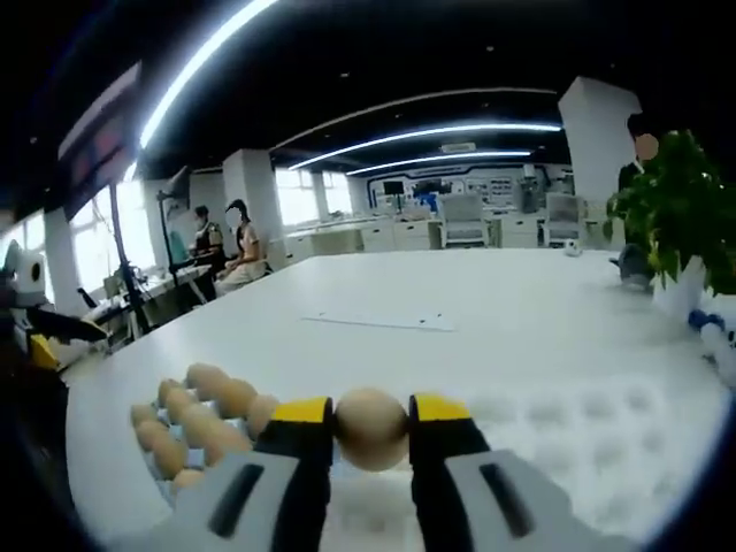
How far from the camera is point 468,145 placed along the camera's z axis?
4.897 m

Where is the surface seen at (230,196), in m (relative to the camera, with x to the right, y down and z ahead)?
(-2.613, -1.657, 3.728)

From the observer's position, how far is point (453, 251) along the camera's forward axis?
0.841 m

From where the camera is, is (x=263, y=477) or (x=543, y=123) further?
(x=543, y=123)

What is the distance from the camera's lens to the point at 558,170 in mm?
4487

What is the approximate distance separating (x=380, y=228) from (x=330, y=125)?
257.3 cm

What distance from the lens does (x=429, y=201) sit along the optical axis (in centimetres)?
325.5

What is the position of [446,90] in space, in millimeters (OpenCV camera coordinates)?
(1123, -2894, 2585)

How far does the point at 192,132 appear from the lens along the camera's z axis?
2.341 m

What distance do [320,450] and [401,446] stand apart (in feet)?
0.157

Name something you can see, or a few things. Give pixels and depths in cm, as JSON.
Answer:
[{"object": "table", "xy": [482, 312], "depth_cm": 37.1}]

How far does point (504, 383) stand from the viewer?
0.209 meters

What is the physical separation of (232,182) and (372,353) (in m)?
4.607

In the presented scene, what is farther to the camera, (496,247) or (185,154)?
(185,154)

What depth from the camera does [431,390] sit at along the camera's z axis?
0.227 metres

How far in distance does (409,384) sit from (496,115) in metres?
4.884

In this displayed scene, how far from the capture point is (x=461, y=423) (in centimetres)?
7.4

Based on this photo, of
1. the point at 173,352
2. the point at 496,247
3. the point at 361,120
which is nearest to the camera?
the point at 173,352
